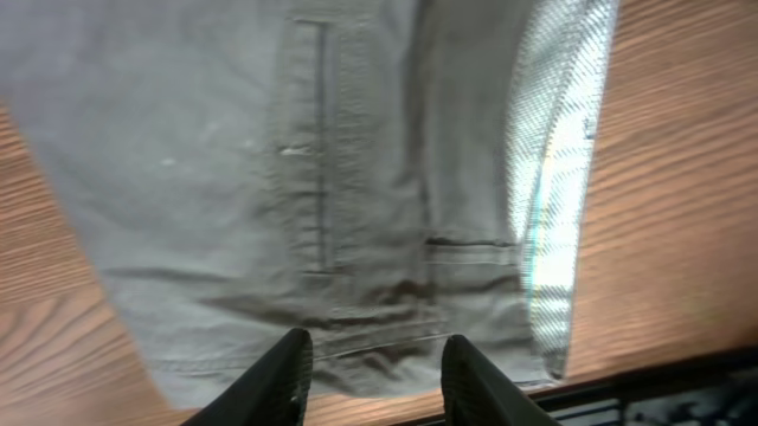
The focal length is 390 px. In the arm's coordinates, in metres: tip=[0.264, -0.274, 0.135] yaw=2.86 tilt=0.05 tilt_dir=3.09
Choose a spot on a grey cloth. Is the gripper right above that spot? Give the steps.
Grey cloth: pixel (290, 148)
Spot straight below the gripper: (368, 165)
Gap right in the image ≈ -0.045 m
Gap up in the image ≈ 0.010 m
Image right, in the arm's axes = (cos(yaw), sin(yaw)) = (cos(2.86), sin(2.86)) = (-0.961, 0.278)
Image up, in the arm's axes = (-sin(yaw), cos(yaw)) = (-0.278, -0.961)
Move = gap right * image right + gap up * image up = -0.045 * (-0.961, 0.278) + 0.010 * (-0.278, -0.961) = (0.040, -0.022) m
Target = tip + move = (0.264, -0.274) + (0.040, -0.022) = (0.304, -0.296) m
Distance to move = sqrt(0.040^2 + (-0.022)^2) = 0.046 m
Lined up (within 0.02 m)? 0.046 >= 0.02, so no
